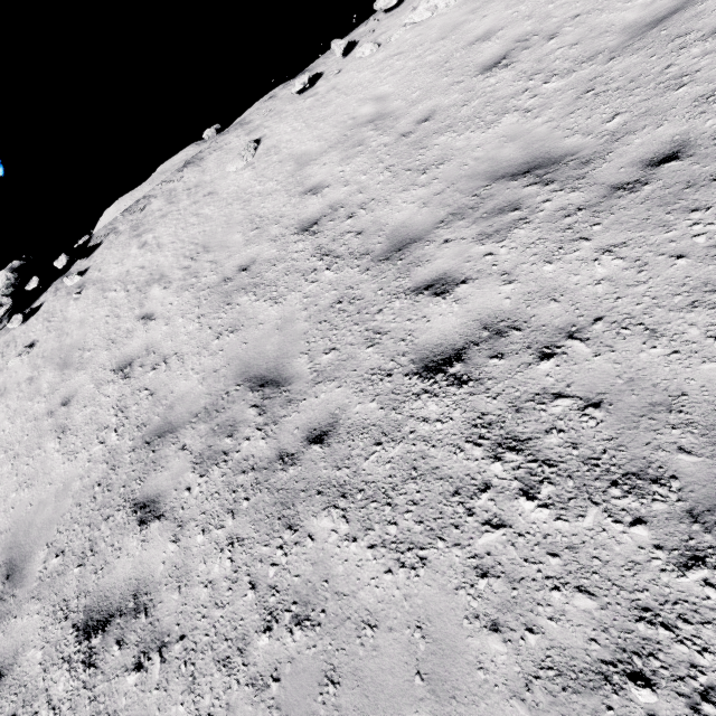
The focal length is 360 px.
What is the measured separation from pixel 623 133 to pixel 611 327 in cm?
263

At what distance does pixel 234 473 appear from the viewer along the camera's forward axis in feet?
12.3

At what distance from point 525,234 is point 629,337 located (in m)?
1.62

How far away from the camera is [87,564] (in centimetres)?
400

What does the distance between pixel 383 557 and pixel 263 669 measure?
1105 millimetres

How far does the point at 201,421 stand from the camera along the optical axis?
183 inches

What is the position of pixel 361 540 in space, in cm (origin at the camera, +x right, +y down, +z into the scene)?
(3, 135, 265)

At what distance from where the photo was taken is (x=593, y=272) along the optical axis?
9.75 feet

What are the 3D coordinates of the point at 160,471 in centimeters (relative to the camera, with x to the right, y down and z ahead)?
(-243, 140, 441)

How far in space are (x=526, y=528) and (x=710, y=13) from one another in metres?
5.95

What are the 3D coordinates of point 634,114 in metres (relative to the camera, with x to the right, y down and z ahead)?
(2.98, -2.62, 3.85)

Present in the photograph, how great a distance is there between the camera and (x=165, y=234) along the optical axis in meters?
8.98

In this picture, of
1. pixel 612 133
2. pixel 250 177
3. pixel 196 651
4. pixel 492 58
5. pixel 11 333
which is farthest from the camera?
pixel 11 333

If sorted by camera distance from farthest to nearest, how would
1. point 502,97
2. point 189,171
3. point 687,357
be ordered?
point 189,171 → point 502,97 → point 687,357

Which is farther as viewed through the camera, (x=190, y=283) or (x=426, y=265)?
(x=190, y=283)

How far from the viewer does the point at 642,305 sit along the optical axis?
2.59 metres

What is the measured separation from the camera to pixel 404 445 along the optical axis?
2971 mm

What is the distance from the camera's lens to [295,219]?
261 inches

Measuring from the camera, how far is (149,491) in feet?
14.0

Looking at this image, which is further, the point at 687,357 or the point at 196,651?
the point at 196,651

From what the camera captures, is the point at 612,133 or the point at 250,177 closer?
the point at 612,133

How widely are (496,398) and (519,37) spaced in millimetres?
6775

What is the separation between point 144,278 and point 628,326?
8.78 m
